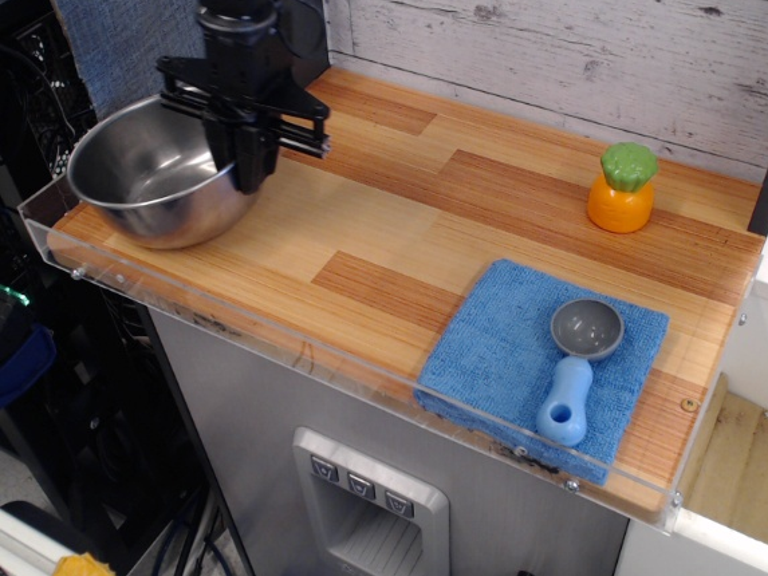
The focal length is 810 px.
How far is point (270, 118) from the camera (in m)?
0.45
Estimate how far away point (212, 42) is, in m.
0.41
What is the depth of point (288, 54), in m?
0.45
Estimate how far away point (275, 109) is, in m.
0.43
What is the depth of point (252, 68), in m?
0.42
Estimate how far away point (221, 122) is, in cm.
44.8
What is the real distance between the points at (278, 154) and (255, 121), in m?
0.04
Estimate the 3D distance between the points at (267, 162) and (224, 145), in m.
0.03
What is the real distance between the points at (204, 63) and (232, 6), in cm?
6.6
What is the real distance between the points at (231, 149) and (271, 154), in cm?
2.5
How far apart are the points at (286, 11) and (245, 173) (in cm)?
9.4
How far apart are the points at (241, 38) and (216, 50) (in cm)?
2.4
